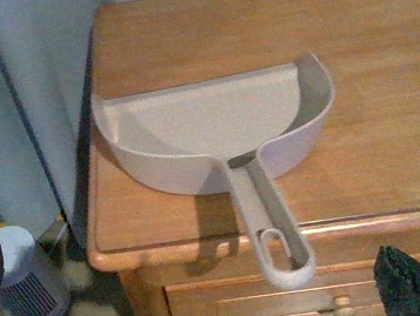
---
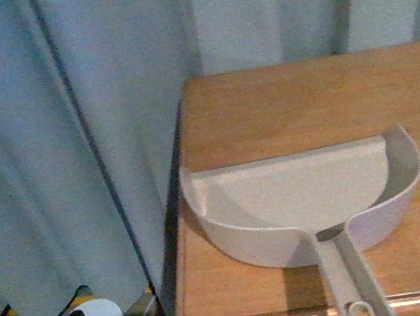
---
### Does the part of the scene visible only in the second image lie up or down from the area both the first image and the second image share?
up

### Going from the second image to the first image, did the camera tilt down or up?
down

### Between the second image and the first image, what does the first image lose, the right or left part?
left

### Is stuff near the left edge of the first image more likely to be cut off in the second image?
no

